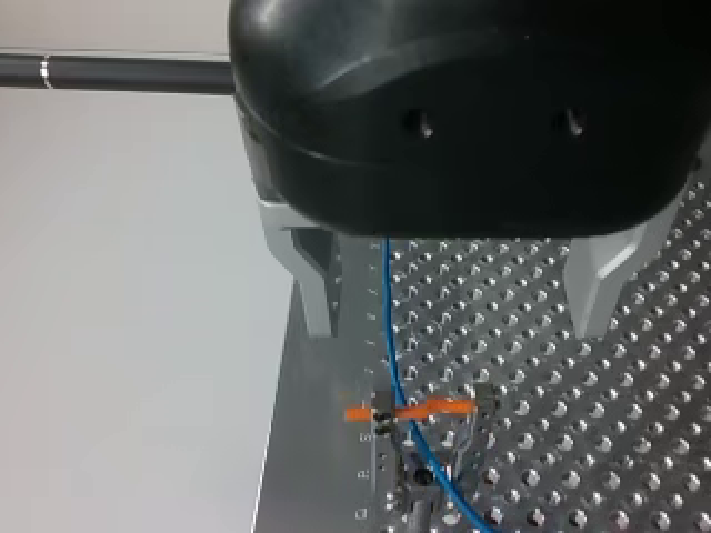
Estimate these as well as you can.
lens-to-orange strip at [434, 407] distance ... 17.4 cm
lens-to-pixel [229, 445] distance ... 35.3 cm
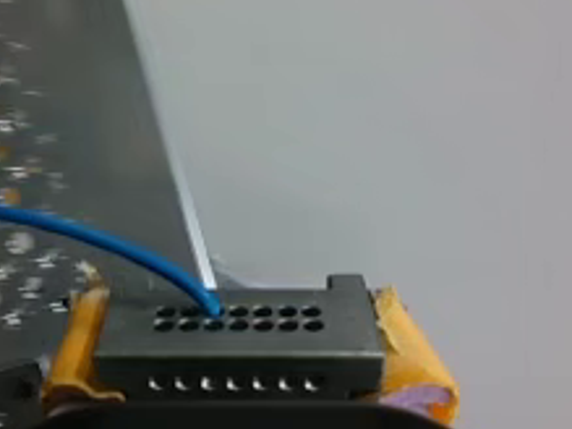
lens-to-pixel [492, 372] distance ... 38.4 cm
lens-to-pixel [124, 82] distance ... 33.2 cm
